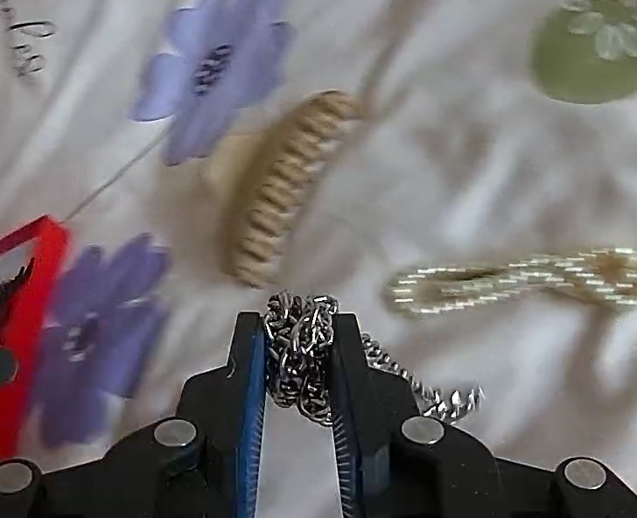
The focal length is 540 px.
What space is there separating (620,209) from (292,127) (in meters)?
0.179

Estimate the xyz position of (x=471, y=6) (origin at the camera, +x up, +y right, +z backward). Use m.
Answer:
(0.136, 0.086, -0.265)

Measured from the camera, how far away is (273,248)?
277 millimetres

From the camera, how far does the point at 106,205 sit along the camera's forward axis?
0.420 metres

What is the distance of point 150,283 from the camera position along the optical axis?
335mm

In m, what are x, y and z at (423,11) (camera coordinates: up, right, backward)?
(0.141, 0.063, -0.284)

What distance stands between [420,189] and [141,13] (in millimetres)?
358

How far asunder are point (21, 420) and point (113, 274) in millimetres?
128

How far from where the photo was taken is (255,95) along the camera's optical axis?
36.6cm

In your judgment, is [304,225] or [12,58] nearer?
[304,225]

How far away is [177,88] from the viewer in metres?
0.423

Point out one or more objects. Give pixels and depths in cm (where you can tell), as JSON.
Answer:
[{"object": "pearl hair clip", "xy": [534, 281], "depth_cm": 19.5}, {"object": "bunched silver chain", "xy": [302, 360]}]

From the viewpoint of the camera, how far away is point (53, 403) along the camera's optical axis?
0.325m

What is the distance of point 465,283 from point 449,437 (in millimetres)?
136

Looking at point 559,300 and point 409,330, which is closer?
point 559,300

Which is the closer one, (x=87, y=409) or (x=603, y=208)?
(x=603, y=208)

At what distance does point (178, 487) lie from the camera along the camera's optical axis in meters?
0.077

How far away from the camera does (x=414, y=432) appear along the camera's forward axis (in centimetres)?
8.4
